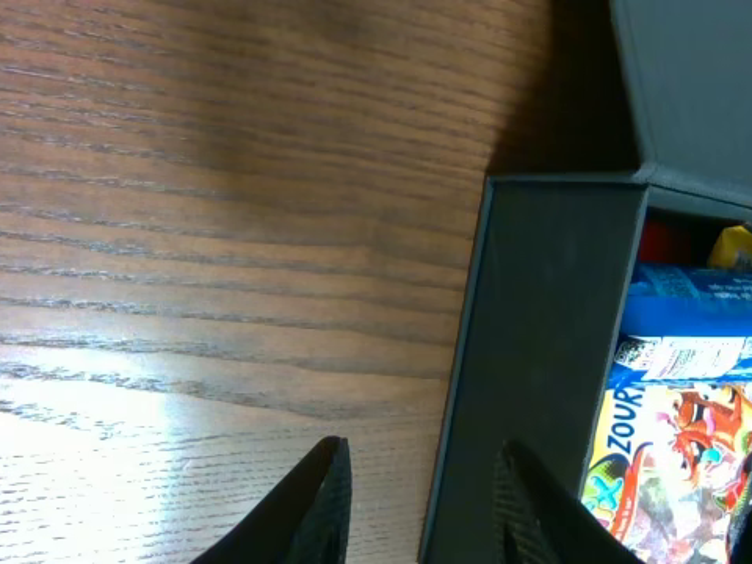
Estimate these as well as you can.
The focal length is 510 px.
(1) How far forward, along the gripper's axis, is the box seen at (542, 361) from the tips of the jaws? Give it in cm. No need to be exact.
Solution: roughly 7 centimetres
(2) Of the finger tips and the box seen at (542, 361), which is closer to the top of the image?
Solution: the box seen at (542, 361)
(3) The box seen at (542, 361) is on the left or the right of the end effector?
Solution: right
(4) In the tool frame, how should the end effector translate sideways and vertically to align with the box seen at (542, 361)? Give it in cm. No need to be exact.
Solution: right 4 centimetres, then down 3 centimetres
